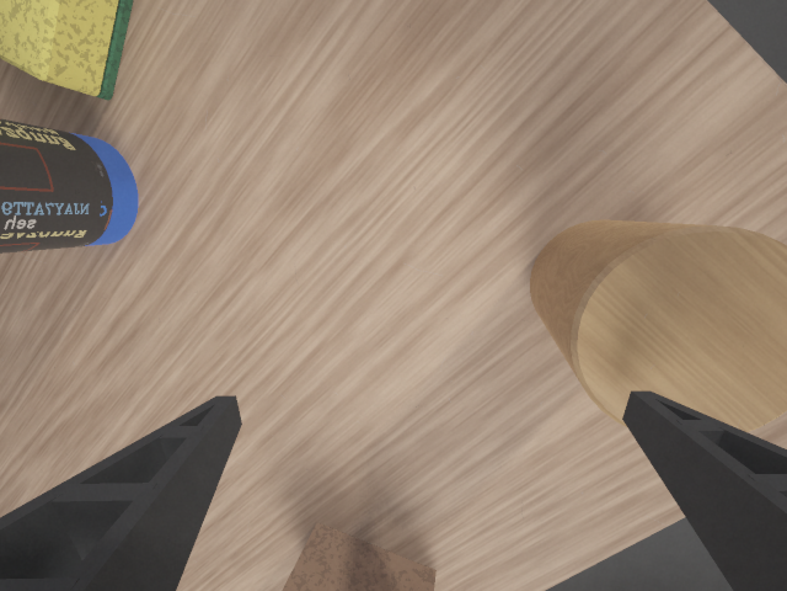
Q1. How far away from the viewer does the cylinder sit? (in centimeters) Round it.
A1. It's roughly 9 centimeters from the lens.

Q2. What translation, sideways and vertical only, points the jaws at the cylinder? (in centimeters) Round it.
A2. 6 centimeters to the right and 2 centimeters up, roughly.

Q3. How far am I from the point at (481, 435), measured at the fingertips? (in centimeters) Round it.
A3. Close to 12 centimeters.

